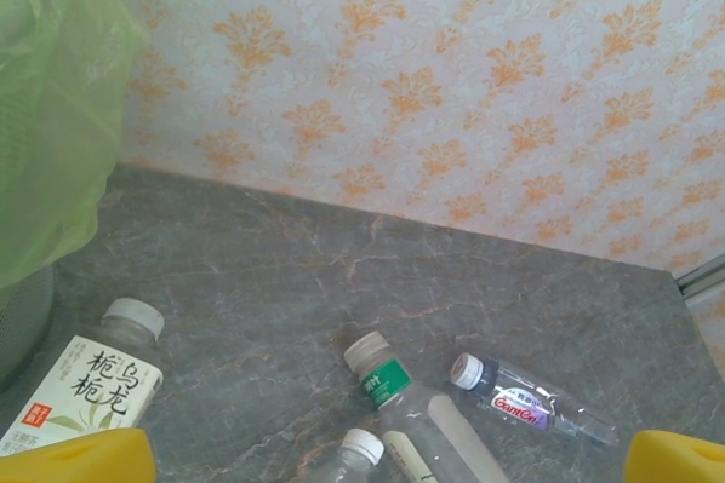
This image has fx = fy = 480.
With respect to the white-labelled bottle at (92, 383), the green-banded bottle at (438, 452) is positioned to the right in the frame.
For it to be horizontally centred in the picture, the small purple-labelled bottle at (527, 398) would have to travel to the left.
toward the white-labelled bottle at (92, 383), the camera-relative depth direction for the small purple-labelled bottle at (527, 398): closer
